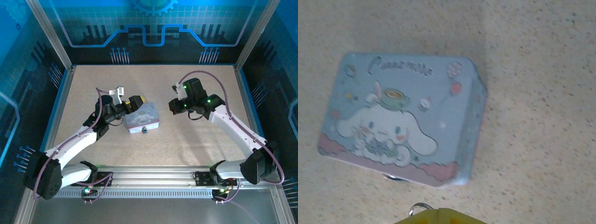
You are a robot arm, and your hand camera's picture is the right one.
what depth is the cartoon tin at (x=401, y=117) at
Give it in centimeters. roughly 26.1 centimeters
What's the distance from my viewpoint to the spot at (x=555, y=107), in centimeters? roughly 28.5 centimeters
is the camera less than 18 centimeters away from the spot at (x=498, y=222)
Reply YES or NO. NO
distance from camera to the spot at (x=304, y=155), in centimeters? roughly 39.6 centimeters
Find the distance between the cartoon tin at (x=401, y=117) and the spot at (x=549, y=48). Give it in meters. roughly 0.188 meters
